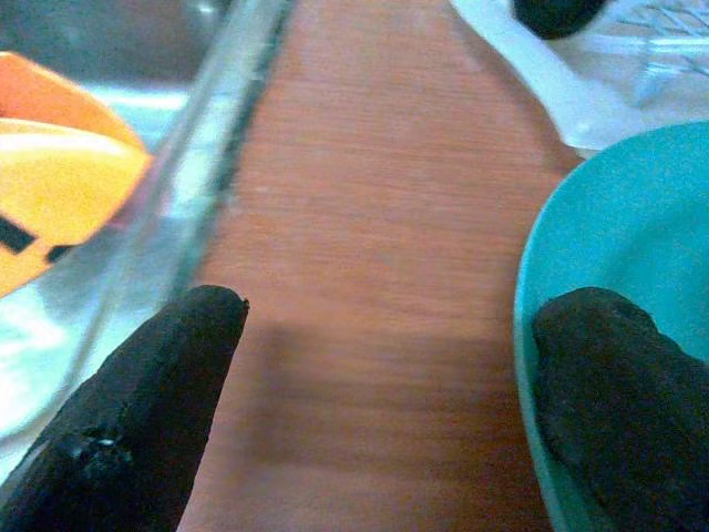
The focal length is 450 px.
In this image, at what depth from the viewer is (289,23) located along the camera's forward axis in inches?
10.58

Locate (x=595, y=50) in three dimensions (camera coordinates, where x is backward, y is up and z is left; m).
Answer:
(-0.218, 0.104, -0.119)

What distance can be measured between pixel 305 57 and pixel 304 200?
0.115 m

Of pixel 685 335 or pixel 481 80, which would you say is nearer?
pixel 685 335

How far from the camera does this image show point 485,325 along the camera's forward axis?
0.137 meters

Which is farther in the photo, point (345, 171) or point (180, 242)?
point (345, 171)

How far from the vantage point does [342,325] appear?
0.446ft

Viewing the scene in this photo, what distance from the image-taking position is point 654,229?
13.4cm

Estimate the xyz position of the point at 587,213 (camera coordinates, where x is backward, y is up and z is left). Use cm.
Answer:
(-12.3, 1.3, -6.5)

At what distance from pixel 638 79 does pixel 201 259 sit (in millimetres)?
213

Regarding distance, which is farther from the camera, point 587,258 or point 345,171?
point 345,171

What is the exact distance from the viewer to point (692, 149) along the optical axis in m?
0.136

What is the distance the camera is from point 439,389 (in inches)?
4.85

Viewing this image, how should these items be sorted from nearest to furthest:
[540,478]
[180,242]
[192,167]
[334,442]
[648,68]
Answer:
[540,478] < [334,442] < [180,242] < [192,167] < [648,68]

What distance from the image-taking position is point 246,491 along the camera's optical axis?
0.347ft

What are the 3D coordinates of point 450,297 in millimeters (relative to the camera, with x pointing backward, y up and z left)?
(-144, -12, -31)

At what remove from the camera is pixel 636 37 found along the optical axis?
0.218m

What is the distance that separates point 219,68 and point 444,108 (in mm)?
115

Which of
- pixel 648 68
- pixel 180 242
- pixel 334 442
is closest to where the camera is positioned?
pixel 334 442

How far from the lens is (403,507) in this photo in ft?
0.344

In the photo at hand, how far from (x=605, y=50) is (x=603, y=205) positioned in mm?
137

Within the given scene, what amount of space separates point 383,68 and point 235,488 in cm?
21.1
